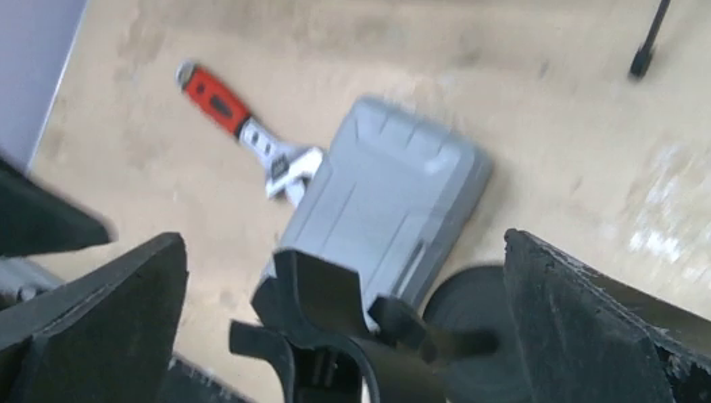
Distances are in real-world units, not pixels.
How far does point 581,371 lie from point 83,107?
0.753 meters

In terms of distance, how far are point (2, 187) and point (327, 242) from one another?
229 millimetres

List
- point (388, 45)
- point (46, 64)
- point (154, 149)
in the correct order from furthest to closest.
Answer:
point (46, 64), point (154, 149), point (388, 45)

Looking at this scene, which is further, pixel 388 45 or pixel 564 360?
pixel 388 45

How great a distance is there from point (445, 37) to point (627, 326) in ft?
1.398

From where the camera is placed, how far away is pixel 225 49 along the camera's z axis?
616mm

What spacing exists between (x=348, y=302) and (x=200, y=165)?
394 mm

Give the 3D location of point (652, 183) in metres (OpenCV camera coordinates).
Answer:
(0.194, -0.012, 0.387)

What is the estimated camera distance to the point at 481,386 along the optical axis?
40.9 cm

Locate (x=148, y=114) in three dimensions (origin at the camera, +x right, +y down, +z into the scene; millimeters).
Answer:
(-238, -100, 663)

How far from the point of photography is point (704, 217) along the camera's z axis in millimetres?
368

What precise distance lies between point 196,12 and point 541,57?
39.9 centimetres

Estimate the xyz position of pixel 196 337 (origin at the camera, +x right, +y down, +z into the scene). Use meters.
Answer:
(-0.153, 0.129, 0.566)

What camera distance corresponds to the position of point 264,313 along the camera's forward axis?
24.9 centimetres

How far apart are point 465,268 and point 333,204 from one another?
110 mm

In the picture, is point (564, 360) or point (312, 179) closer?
point (564, 360)

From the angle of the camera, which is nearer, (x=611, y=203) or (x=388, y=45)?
(x=611, y=203)

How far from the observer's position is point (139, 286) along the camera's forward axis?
11.2cm

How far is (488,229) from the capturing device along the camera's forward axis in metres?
0.437

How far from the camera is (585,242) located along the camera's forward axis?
401 millimetres

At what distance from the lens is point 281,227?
1.757 feet

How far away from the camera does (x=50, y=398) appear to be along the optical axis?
0.084m

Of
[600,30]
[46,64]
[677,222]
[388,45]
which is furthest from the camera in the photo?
[46,64]
